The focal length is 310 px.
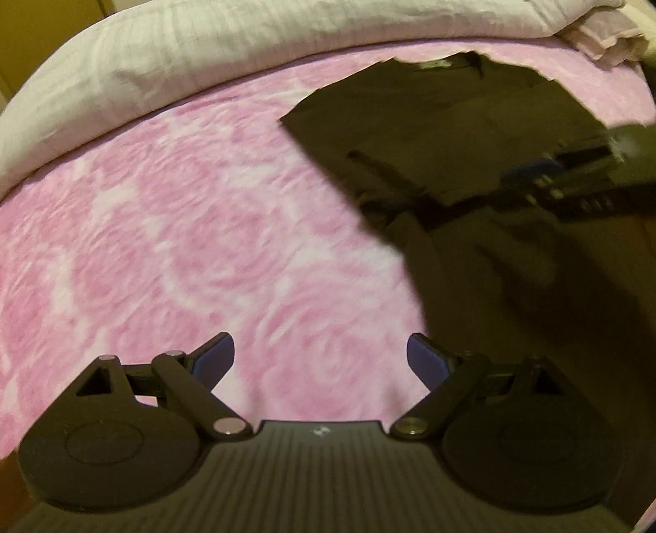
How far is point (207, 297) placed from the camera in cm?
25.2

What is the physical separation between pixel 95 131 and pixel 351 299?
491mm

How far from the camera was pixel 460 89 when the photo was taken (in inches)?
14.39

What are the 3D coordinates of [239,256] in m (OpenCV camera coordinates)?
(-0.081, -0.009, 0.274)

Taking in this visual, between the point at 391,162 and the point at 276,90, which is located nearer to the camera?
the point at 391,162

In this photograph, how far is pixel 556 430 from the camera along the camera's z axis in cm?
4.8

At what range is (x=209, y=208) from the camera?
305mm

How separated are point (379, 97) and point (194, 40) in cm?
29.9

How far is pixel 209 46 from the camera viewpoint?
35.5cm

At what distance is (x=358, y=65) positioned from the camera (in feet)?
1.364

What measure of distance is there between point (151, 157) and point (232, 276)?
0.237 metres

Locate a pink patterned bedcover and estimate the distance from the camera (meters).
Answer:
[181, 225], 0.297 meters

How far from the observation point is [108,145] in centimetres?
37.2

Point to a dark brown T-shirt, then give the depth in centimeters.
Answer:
(472, 133), 30.1 centimeters

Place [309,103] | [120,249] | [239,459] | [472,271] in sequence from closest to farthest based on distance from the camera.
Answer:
[239,459] → [472,271] → [120,249] → [309,103]

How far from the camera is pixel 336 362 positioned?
0.216 m

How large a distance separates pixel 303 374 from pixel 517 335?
164mm

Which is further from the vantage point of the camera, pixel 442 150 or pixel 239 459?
pixel 442 150

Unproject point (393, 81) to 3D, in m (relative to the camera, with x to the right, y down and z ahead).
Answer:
(0.092, -0.259, 0.370)
